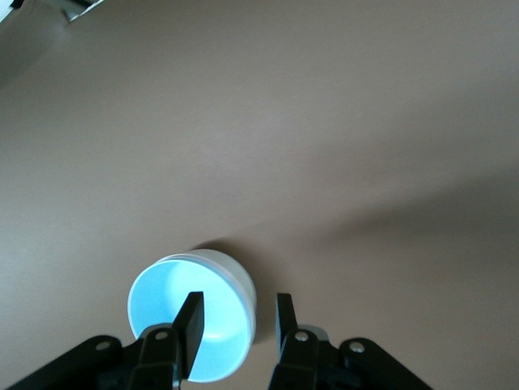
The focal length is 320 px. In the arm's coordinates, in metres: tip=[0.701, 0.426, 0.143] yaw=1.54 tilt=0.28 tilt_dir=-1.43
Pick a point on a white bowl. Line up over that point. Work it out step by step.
White bowl: at (159, 292)
Spot straight below the gripper: (290, 235)
Offset right in the image ~ -0.124 m
Offset up in the image ~ -0.057 m
Image right, in the arm's axes = (cos(yaw), sin(yaw)) = (cos(1.54), sin(1.54)) = (0.031, 1.000)
Image up, in the arm's axes = (-sin(yaw), cos(yaw)) = (-1.000, 0.031)
Move = offset right * image right + offset up * image up = -0.124 * (0.031, 1.000) + (-0.057) * (-1.000, 0.031) = (0.053, -0.126) m
Goal = tip + move = (0.701, 0.426) + (0.053, -0.126) = (0.754, 0.300) m
Distance to move = sqrt(0.053**2 + (-0.126)**2) = 0.137 m
Lined up already (within 0.02 m)? 0.137 >= 0.02, so no
